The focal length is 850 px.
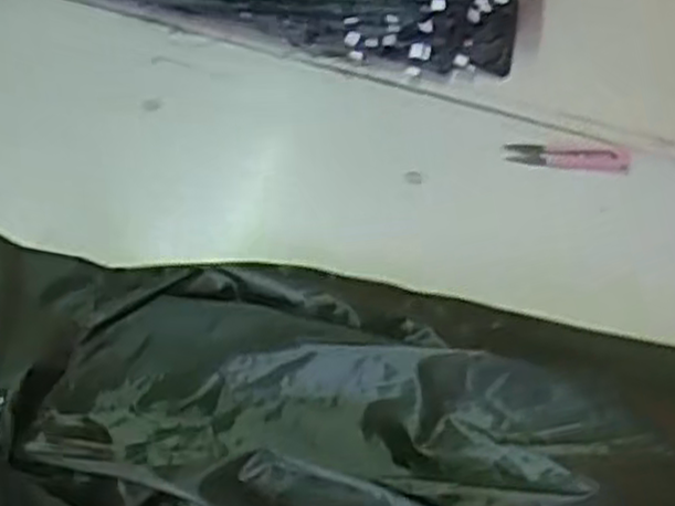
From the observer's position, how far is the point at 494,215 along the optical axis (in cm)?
67.0

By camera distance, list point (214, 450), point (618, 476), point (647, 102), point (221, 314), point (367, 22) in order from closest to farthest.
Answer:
point (618, 476) < point (214, 450) < point (221, 314) < point (367, 22) < point (647, 102)

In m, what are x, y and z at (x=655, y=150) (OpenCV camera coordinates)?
(0.270, -0.087, 0.727)

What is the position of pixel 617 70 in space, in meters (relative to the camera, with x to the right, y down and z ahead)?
(0.316, -0.207, 0.971)

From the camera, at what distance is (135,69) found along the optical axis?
78.1cm

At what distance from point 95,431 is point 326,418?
5.31 inches

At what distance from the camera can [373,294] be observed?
1.886 ft

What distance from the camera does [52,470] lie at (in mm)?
453

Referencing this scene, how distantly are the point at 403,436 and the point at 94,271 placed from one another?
0.23 meters

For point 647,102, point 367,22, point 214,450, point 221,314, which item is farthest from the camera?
point 647,102

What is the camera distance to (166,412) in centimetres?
50.6

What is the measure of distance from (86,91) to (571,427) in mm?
574

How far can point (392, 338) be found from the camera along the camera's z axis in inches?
21.12

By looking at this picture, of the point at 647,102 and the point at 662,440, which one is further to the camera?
the point at 647,102

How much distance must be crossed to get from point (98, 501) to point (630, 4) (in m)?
0.79

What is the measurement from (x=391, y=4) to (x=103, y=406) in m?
0.44

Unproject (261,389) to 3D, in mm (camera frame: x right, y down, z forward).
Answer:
(-45, 81, 501)

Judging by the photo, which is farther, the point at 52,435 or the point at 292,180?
the point at 292,180

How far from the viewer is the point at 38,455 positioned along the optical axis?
1.485ft

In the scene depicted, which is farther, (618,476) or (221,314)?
(221,314)

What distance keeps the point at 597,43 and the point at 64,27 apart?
55.2 cm

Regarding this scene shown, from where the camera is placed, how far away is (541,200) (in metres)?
0.68

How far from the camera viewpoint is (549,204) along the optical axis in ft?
2.24
